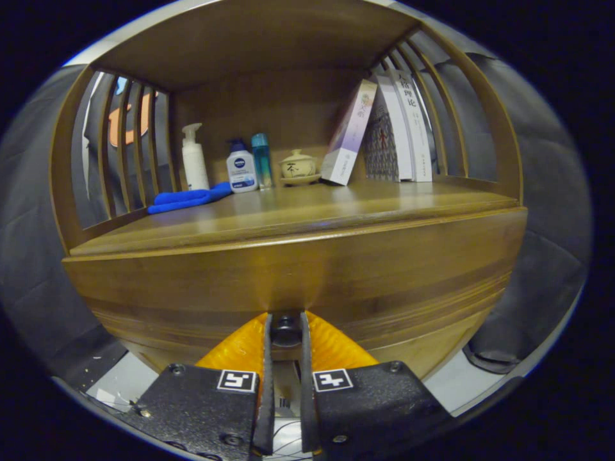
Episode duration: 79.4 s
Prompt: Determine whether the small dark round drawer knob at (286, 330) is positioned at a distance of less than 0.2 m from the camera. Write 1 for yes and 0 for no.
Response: 1

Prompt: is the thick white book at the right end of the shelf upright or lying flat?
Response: It's standing upright.

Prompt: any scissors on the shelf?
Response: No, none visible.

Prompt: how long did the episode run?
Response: The episode ran 79.4 s.

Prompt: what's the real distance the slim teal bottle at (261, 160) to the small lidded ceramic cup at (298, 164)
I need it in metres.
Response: 0.091

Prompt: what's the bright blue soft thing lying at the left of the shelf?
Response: It looks like a blue cloth.

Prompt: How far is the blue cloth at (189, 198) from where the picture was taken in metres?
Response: 0.314

